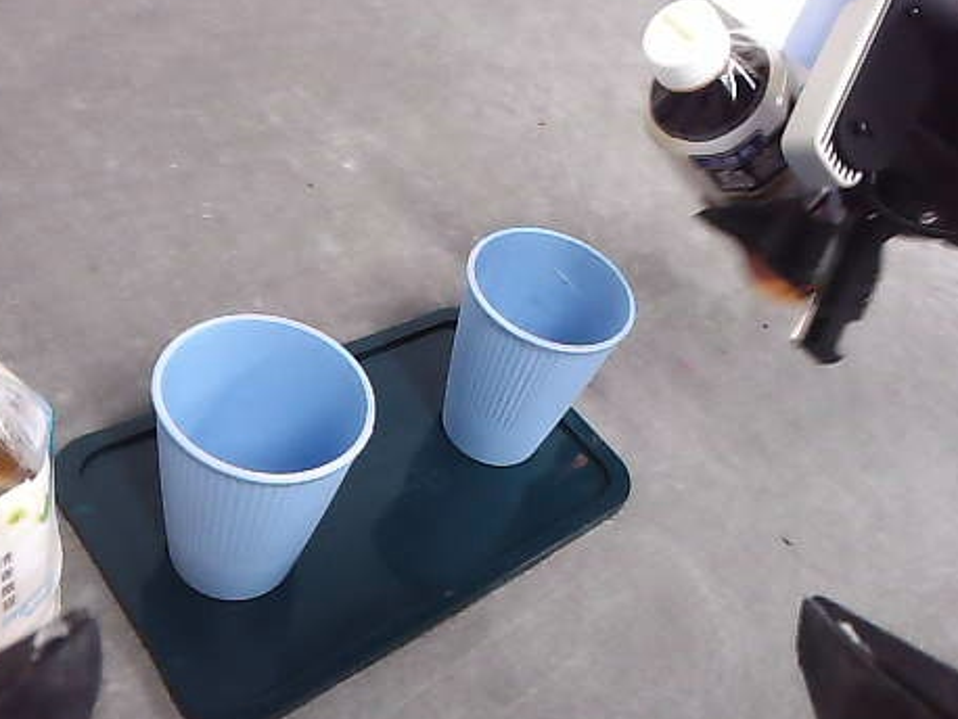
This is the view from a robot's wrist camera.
(1) Compared with the spot now at the image centre, does the blue cup at x=262, y=402 slip out of the picture later or earlier when the camera turns right?
Solution: earlier
(2) Would the horizontal pixel coordinate of the centre be smaller than that of the blue cup at x=262, y=402?
Solution: no
